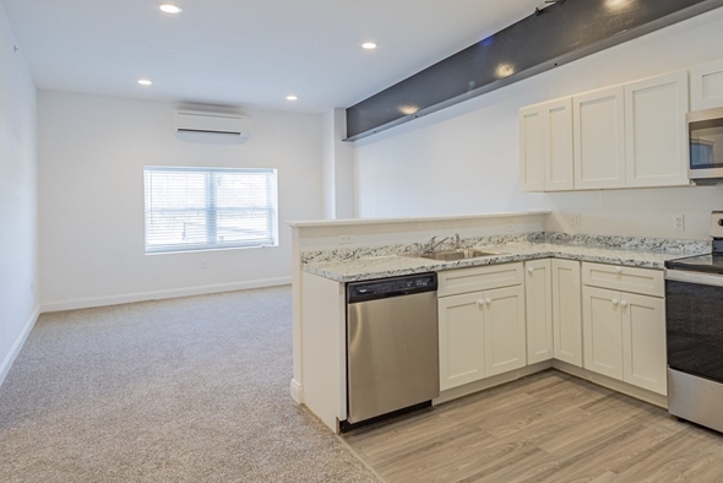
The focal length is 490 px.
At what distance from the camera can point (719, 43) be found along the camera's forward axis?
8.81 feet

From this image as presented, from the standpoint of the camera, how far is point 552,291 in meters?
3.46

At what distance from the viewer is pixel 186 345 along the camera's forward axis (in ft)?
16.7

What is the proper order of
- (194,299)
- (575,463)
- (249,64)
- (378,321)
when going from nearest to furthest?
(575,463) → (378,321) → (249,64) → (194,299)

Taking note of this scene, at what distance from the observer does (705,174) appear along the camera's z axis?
2.56 m

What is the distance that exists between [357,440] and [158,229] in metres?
5.62

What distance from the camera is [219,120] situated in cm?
750

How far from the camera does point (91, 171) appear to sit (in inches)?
279

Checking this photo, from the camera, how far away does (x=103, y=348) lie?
5.15m

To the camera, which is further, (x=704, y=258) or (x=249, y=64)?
(x=249, y=64)

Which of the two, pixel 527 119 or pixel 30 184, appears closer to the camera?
pixel 527 119

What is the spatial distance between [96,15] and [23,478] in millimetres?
3288

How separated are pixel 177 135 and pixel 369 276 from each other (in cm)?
556

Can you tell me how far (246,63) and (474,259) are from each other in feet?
11.6

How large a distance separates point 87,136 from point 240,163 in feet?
6.35

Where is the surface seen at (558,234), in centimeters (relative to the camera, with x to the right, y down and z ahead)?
(172, -7, 407)

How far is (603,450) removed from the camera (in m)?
2.48

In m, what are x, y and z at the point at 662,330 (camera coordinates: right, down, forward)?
(1.77, 0.52, 2.71)

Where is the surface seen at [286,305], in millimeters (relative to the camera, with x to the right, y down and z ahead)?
(-876, 770, 6561)

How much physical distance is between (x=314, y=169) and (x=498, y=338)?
222 inches

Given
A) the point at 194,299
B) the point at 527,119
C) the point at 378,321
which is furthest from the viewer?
the point at 194,299

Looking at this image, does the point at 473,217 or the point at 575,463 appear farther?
the point at 473,217

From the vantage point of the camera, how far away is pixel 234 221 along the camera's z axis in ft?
26.3
